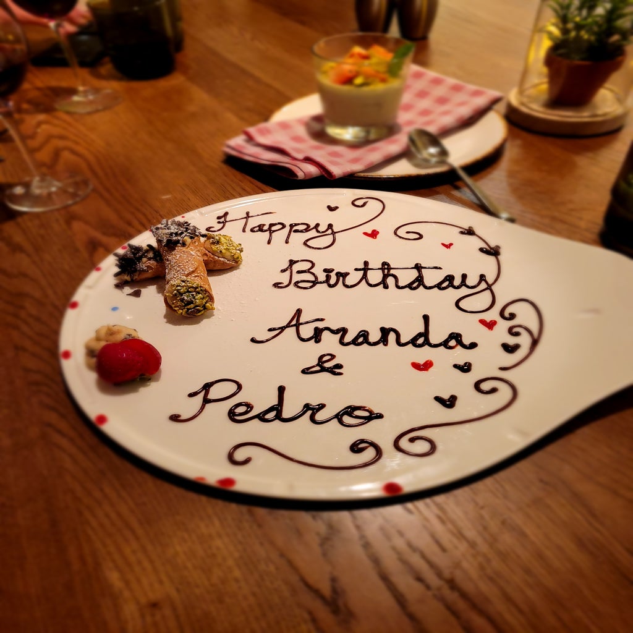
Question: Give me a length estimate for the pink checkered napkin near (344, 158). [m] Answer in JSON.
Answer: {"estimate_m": 0.217}

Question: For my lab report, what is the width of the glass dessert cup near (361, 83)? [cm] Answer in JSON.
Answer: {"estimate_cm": 6.8}

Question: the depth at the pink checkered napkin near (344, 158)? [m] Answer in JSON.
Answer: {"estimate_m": 0.547}

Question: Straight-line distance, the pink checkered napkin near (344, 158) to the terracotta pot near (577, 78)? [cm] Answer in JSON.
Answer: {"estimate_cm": 18.9}

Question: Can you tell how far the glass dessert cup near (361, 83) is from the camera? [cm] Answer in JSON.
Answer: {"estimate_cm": 56.8}

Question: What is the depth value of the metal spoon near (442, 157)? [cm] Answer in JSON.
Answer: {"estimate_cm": 53.9}

